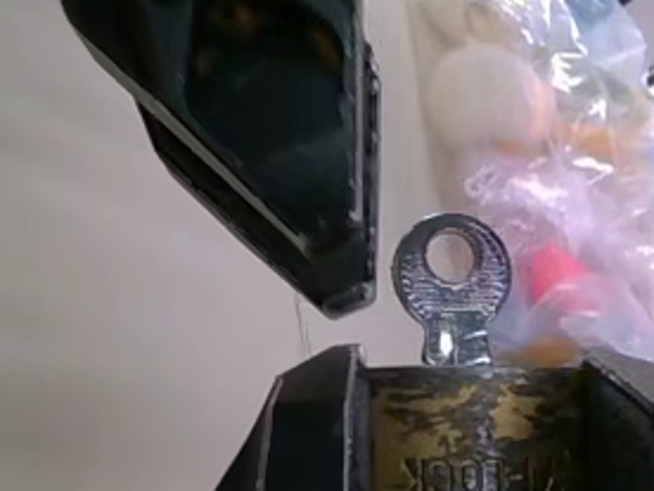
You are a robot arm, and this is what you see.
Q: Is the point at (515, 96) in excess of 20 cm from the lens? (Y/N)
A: Y
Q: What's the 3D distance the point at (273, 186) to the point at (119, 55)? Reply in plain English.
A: Measured in 3D, the distance from the point at (273, 186) to the point at (119, 55) is 1.9 cm.
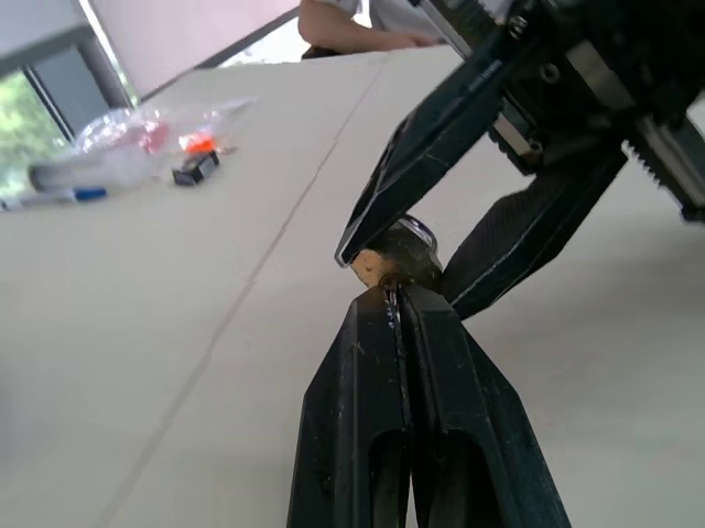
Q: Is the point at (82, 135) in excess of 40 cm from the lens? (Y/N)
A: Y
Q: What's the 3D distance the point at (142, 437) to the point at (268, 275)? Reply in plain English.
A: Measured in 3D, the distance from the point at (142, 437) to the point at (268, 275) is 13.0 cm.
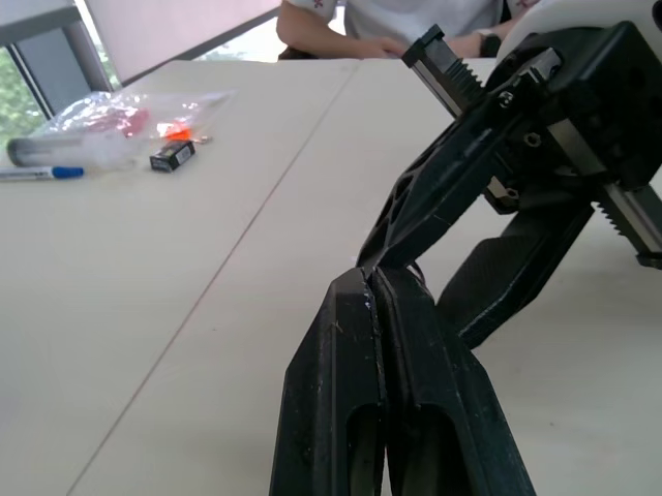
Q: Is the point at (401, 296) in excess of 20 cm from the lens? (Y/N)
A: N
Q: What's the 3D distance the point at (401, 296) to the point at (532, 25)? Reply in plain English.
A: Measured in 3D, the distance from the point at (401, 296) to the point at (532, 25) is 10.9 cm.
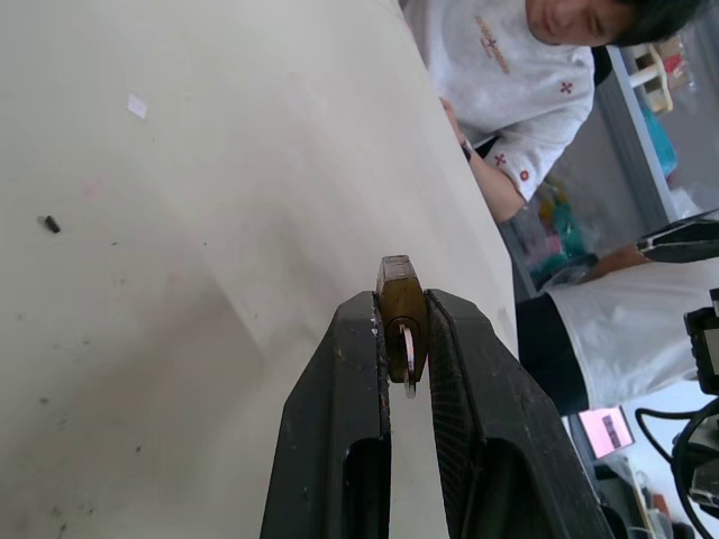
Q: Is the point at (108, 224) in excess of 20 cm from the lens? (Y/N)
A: N
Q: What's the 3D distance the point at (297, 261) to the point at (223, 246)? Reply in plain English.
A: Measured in 3D, the distance from the point at (297, 261) to the point at (223, 246) is 3.2 cm.
